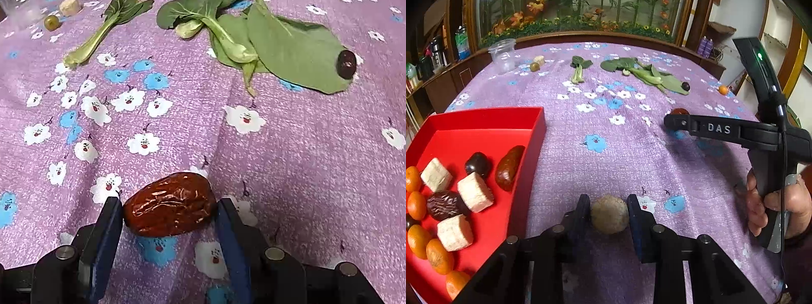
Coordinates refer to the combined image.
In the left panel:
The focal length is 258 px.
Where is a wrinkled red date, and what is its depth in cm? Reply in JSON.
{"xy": [169, 204], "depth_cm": 11.1}
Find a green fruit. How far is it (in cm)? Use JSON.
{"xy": [52, 22], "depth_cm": 30.9}
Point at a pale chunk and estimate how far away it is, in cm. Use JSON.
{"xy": [69, 6], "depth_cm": 32.9}
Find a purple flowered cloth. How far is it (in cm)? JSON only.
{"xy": [317, 183], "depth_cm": 12.5}
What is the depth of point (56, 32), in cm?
31.1
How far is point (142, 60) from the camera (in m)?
0.22
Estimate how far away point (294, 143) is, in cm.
14.4
